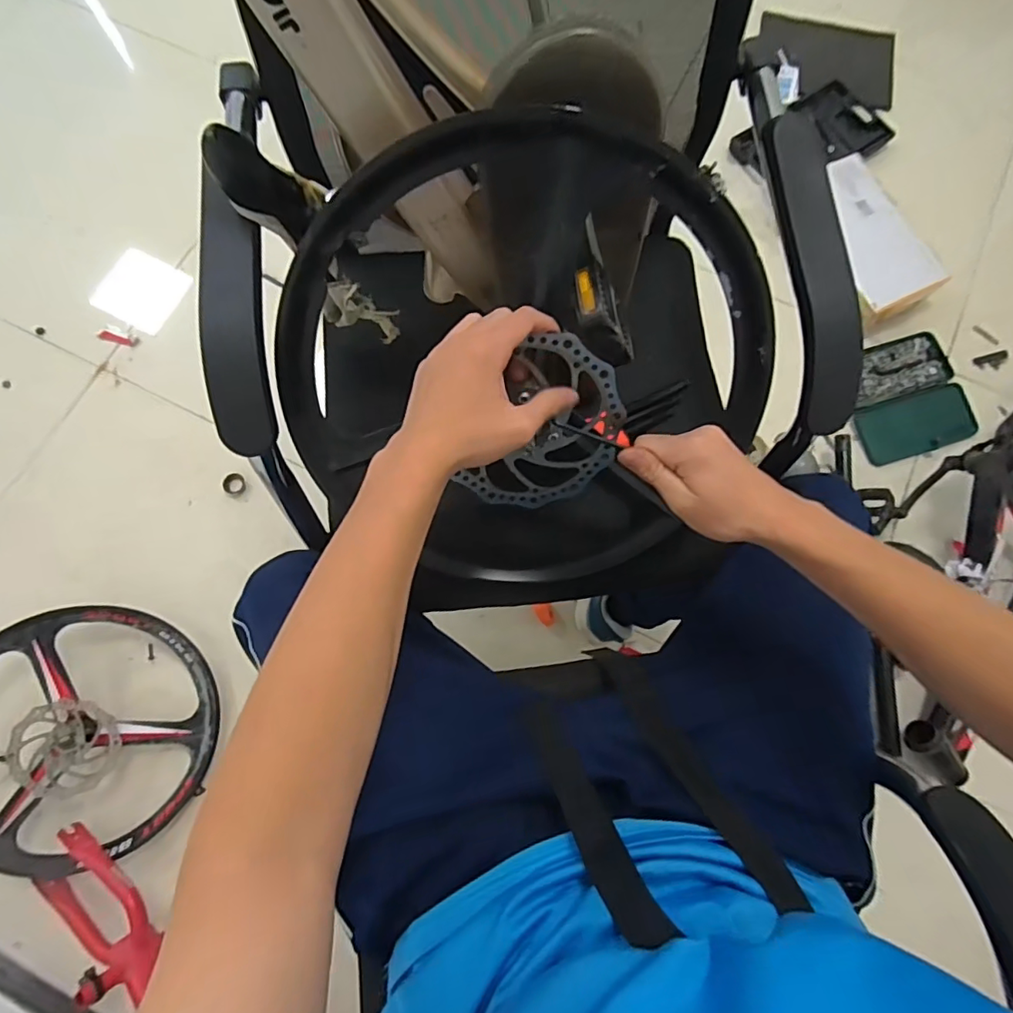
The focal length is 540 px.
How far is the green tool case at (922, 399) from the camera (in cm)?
113.7
